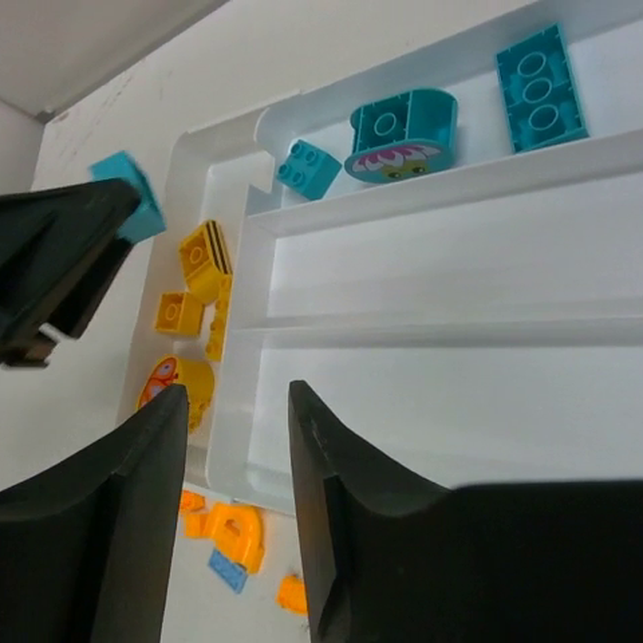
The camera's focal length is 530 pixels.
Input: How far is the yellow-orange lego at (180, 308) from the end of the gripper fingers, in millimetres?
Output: around 271 millimetres
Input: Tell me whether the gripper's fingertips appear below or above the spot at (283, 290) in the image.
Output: below
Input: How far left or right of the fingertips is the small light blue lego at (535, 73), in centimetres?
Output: 14.3 centimetres to the right
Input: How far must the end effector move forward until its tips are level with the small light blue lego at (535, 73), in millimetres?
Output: around 178 millimetres
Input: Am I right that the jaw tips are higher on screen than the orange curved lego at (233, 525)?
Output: yes
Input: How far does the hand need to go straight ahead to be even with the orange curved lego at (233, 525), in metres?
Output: around 0.042 metres
